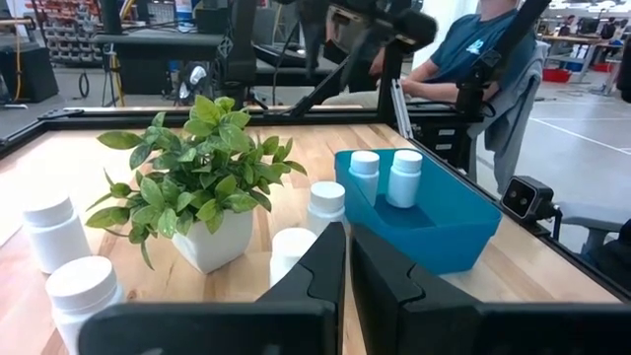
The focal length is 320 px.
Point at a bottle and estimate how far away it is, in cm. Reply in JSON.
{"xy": [404, 180], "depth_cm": 43.1}
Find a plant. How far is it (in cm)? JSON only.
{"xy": [211, 177], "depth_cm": 24.9}
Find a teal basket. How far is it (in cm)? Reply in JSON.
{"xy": [441, 231], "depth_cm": 29.2}
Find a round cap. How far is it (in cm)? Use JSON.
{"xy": [82, 282], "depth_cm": 19.4}
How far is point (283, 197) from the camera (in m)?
0.47
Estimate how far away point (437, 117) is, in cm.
84.3
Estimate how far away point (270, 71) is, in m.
1.05
